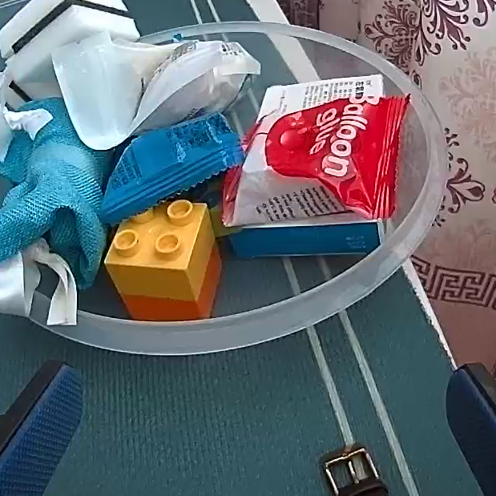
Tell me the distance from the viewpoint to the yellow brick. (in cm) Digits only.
16.3
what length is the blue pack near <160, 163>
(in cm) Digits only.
5.1
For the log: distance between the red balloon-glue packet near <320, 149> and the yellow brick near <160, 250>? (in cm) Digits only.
6.5
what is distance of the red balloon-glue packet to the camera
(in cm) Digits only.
17.0
